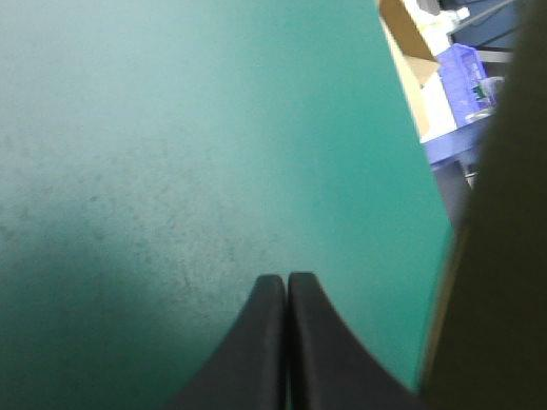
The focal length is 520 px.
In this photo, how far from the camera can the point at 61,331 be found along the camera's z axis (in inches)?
12.98

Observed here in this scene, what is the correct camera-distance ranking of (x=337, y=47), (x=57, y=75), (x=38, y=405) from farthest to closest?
(x=337, y=47) > (x=57, y=75) > (x=38, y=405)

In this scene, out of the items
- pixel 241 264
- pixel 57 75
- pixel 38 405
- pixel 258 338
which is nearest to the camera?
pixel 258 338

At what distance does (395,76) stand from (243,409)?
86.5 cm

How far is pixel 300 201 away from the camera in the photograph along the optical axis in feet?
1.832

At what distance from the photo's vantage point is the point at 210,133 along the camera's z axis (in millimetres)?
479

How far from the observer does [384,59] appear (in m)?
0.857

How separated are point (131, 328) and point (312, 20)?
0.496 meters

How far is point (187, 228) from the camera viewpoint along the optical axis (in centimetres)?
42.8

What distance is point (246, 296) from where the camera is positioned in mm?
458

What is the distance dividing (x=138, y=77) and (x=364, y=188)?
345mm

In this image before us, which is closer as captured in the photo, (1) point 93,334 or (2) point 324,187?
(1) point 93,334

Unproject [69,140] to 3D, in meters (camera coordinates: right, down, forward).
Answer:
(-0.143, -0.045, 0.367)

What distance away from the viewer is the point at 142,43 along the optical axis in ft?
1.461

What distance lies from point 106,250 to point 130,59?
165 mm

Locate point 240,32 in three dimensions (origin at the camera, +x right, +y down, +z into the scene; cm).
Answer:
(-3.6, -18.9, 56.2)

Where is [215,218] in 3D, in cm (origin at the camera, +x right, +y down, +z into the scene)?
(-5.0, 1.2, 45.5)

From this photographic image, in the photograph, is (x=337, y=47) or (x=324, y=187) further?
(x=337, y=47)

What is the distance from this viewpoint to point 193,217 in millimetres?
435

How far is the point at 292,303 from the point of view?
0.346 feet

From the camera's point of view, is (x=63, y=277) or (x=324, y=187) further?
(x=324, y=187)

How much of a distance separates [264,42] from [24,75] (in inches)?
11.85

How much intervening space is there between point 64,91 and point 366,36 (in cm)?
57.6
